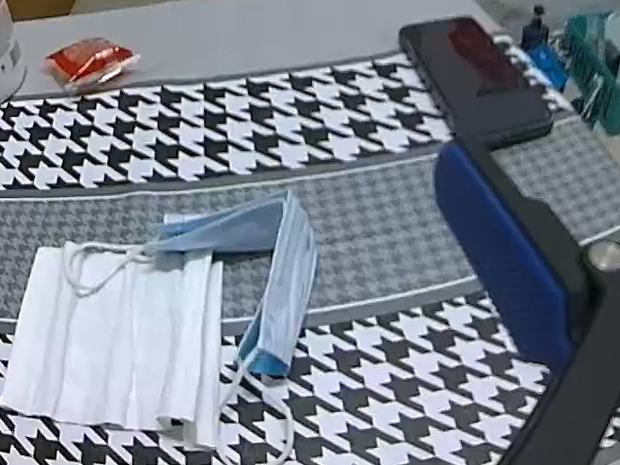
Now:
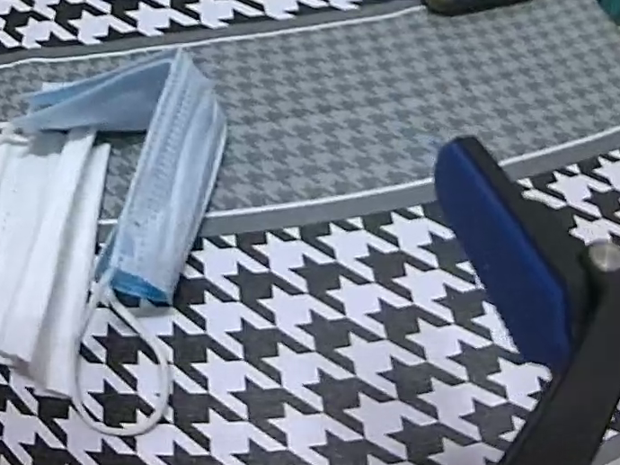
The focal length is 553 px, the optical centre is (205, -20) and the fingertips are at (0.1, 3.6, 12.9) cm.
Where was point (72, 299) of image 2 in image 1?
[210, 379]
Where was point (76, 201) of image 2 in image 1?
[206, 306]
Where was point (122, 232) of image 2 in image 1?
[263, 324]
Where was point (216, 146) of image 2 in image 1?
[312, 261]
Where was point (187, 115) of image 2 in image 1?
[296, 239]
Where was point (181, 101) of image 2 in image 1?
[293, 229]
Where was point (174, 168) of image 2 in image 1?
[290, 278]
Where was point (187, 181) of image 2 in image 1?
[297, 287]
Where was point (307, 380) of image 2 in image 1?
[391, 421]
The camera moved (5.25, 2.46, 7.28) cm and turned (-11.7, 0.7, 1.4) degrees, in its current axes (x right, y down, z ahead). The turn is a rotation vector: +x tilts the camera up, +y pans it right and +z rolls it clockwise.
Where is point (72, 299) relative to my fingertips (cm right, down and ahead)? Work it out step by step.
In image 1: (210, 379)
Lens distortion: too large to triangulate
Estimated depth ~ 17.5 cm
Right of the camera ~ -4.9 cm
Down from the camera ~ 11.8 cm
From the fingertips = (right, down, depth) - fingertips = (-4.9, 11.8, 17.5) - (0.1, 3.6, 12.9) = (-5.0, 8.2, 4.6) cm
Would the fingertips close on that exact spot? no
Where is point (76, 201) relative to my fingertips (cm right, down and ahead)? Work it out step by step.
In image 1: (206, 306)
Lens distortion: too large to triangulate
Estimated depth ~ 21.2 cm
Right of the camera ~ -5.3 cm
Down from the camera ~ 9.2 cm
From the fingertips = (right, down, depth) - fingertips = (-5.3, 9.2, 21.2) - (0.1, 3.6, 12.9) = (-5.4, 5.6, 8.3) cm
Would the fingertips close on that exact spot? no
